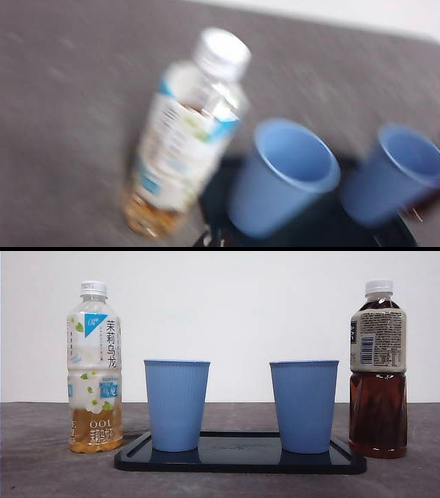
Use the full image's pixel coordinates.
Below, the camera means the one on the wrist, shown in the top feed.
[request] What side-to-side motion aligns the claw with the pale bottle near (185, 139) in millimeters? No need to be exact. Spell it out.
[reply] Twenty-three millimetres left
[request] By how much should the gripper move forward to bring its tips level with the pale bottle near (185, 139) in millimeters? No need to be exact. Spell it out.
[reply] One hundred fifty-eight millimetres
